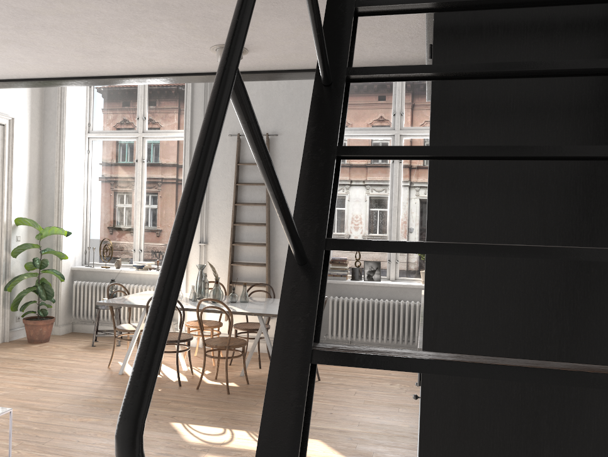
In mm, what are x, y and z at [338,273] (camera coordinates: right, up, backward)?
(449, -575, -7186)

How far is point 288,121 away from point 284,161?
0.50m

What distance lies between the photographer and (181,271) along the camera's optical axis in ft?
1.87

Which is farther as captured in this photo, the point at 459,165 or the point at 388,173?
the point at 388,173

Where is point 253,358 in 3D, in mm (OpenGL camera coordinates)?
(-620, -1586, -6810)

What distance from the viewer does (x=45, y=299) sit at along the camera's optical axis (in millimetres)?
7138

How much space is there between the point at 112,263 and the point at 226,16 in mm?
6585

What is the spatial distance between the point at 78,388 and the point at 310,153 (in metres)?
4.92

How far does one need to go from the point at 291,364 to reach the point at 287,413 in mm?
91

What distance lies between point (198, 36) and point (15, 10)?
2.39ft

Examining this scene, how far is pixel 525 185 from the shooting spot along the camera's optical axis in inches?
62.0

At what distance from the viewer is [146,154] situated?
8056 millimetres

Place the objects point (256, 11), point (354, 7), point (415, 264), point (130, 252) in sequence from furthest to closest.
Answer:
1. point (130, 252)
2. point (415, 264)
3. point (256, 11)
4. point (354, 7)

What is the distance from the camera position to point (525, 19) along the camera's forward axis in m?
1.57

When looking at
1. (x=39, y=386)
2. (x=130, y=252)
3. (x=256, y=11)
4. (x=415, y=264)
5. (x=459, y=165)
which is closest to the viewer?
(x=459, y=165)

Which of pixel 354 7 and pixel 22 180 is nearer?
pixel 354 7

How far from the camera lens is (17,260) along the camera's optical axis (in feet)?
24.4

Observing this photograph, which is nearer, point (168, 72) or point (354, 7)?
point (354, 7)

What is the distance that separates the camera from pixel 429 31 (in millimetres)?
1918

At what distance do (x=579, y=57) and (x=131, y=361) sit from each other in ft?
19.6

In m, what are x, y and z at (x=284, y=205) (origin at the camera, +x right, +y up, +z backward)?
(-0.03, 0.04, -0.98)

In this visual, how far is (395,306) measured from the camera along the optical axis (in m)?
6.88

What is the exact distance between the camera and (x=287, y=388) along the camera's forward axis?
41.5 inches
